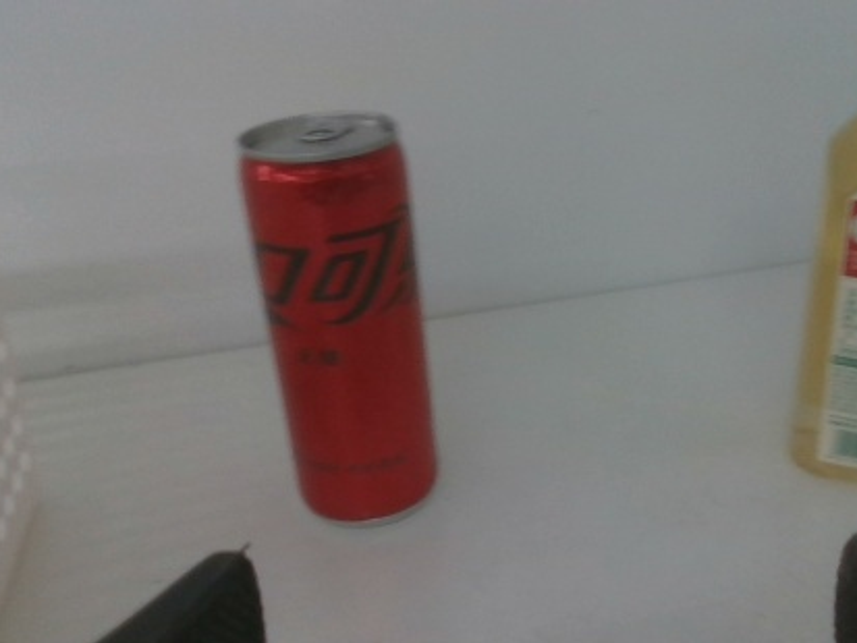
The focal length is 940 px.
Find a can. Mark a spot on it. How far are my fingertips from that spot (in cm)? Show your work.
Where the fingertips would meet: at (545, 617), depth ≈ 11.9 cm
Can: at (339, 316), depth ≈ 32.2 cm
Forward = object depth − fingertip depth = 32.2 − 11.9 = 20.3 cm
Right of the fingertips ≈ -6.4 cm
Down from the fingertips ≈ -5.1 cm
Distance = √(forward² + right² + down²) = √(20.3² + (-6.4)² + (-5.1)²) = 21.9 cm
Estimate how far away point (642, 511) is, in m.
0.372
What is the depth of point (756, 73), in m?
0.538
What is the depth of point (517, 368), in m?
0.487
